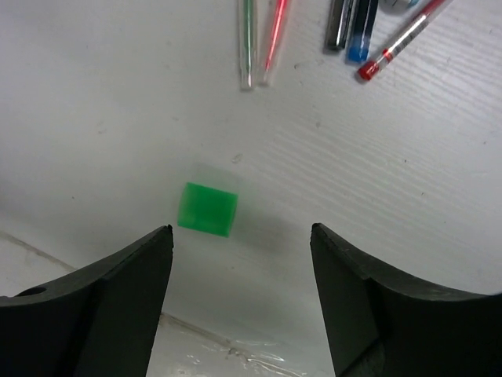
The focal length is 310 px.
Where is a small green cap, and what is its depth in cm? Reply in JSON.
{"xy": [206, 211], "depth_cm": 18.6}
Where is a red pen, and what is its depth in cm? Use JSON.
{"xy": [420, 21], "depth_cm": 14.9}
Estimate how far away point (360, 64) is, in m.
0.163
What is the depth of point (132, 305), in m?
0.099
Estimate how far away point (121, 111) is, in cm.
18.3
